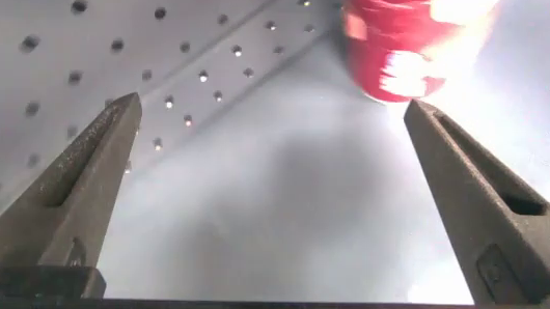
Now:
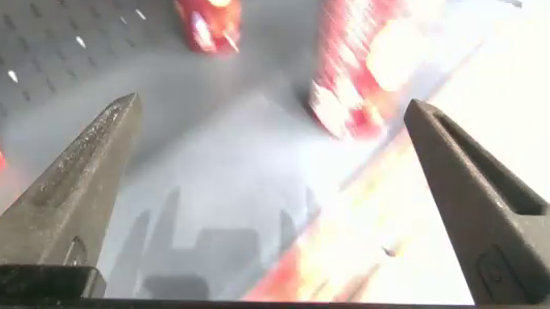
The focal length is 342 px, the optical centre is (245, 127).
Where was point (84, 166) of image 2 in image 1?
on the gripper
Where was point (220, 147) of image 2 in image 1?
out of view
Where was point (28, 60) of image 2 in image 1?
hidden
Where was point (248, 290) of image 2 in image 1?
out of view
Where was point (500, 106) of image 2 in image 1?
out of view
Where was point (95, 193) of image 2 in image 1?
on the gripper
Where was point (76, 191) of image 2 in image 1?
on the gripper
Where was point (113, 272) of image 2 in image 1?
out of view
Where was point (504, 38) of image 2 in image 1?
out of view
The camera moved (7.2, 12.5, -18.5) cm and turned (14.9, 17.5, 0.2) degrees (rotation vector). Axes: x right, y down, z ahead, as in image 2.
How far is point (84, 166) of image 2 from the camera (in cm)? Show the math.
In image 1: it moves with the camera, so can't triangulate
Estimated depth: about 8.8 cm
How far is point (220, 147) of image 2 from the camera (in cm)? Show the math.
In image 1: out of view, so can't triangulate
Estimated depth: about 30.7 cm
